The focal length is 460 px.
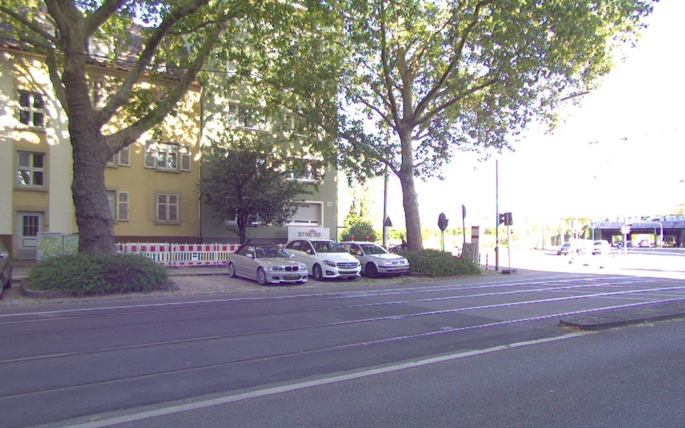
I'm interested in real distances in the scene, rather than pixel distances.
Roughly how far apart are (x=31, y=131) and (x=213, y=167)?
9061 millimetres

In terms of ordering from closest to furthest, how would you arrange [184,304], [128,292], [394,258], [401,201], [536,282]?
[184,304], [128,292], [536,282], [394,258], [401,201]

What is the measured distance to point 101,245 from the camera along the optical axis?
13.6 metres

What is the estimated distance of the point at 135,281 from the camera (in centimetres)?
1292

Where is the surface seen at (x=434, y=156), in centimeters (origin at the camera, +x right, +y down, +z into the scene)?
(510, -307, 2648)

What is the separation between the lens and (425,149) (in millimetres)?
26929

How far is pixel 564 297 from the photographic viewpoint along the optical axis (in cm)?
1146

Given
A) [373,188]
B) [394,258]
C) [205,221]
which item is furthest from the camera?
[373,188]

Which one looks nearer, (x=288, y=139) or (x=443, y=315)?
(x=443, y=315)

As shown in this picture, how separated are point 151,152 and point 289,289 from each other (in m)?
17.1

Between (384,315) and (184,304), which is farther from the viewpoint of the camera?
(184,304)

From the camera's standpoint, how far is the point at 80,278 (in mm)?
12105

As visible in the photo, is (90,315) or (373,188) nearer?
(90,315)

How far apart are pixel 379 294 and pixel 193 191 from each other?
18939mm

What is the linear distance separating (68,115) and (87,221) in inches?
123

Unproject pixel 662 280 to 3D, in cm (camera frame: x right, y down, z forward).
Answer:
(1116, 224, 1681)

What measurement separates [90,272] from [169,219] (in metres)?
14.5

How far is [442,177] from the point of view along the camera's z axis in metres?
26.4

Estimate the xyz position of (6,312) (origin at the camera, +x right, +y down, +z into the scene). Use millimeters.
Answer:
(-6216, 1741, 8147)

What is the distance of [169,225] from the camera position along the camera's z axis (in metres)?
26.5

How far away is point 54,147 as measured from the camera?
23.0 metres

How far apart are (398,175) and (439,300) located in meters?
13.3

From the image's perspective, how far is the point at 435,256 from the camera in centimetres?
2116
